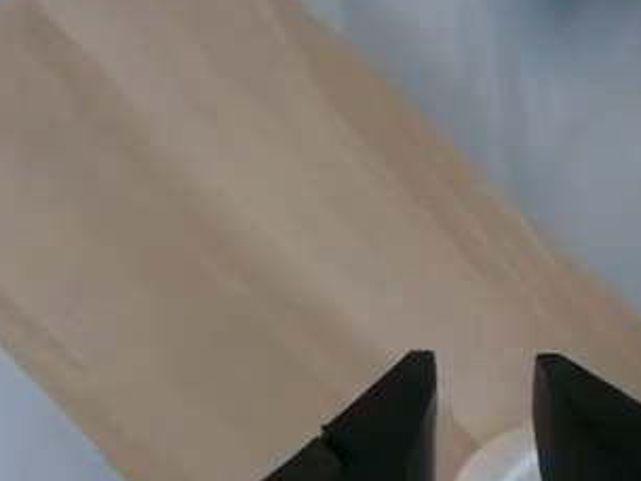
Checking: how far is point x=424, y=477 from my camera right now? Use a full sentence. The camera is separated from point x=424, y=477 by 0.082 m.
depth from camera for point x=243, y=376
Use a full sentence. Point x=243, y=376 is at a depth of 0.295 m.
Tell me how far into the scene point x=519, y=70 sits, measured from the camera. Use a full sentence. The distance between the lens and point x=519, y=70 is 0.357 m.
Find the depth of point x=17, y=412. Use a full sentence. The camera sees point x=17, y=412 at a depth of 0.336 m.
